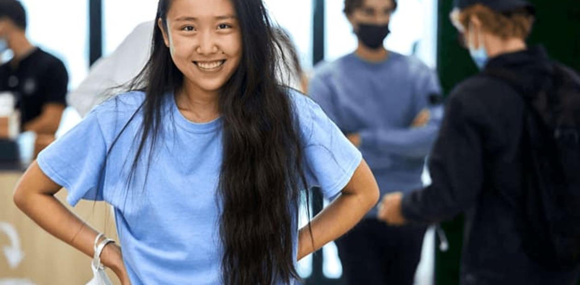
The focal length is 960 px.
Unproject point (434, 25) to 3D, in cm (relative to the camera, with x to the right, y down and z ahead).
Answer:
(75, -61, 500)

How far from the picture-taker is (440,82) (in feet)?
15.1

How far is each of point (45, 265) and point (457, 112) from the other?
83.9 inches

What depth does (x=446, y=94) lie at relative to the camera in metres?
4.57

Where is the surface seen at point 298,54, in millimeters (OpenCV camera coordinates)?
(16, -171, 1864)

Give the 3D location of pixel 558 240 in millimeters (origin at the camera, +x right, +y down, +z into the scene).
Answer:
(700, 257, 2508)

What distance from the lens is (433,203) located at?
8.89 feet

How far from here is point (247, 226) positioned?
1570 mm

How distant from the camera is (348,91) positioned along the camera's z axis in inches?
133

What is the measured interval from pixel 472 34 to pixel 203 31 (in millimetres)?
1489

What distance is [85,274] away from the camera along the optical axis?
13.0 ft

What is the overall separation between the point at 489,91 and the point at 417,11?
2575mm

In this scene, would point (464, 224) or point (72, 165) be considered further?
point (464, 224)

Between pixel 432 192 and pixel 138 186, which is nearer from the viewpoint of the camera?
pixel 138 186

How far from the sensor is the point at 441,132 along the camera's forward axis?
2.65 m

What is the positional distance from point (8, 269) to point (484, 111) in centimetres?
237

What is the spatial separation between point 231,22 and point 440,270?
10.4 feet

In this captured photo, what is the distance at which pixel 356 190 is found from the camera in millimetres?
1737

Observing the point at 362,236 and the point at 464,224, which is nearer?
the point at 362,236

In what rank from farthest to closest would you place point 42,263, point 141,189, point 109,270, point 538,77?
point 42,263 → point 109,270 → point 538,77 → point 141,189

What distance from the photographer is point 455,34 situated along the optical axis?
4566mm

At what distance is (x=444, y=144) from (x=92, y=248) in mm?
1214

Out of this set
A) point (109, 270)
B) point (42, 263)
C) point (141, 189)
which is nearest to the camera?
point (141, 189)
